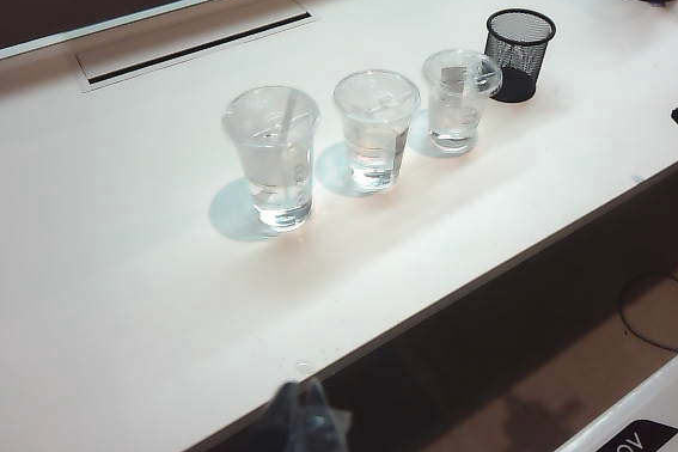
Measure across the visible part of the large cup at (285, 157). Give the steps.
Real size ≈ 15.9 cm
Opposite edges: (259, 87), (308, 216)
Size in the image = √((308 - 259)² + (216 - 87)²) = 138 px
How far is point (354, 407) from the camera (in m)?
1.358
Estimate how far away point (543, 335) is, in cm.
150.1
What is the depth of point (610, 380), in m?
1.416
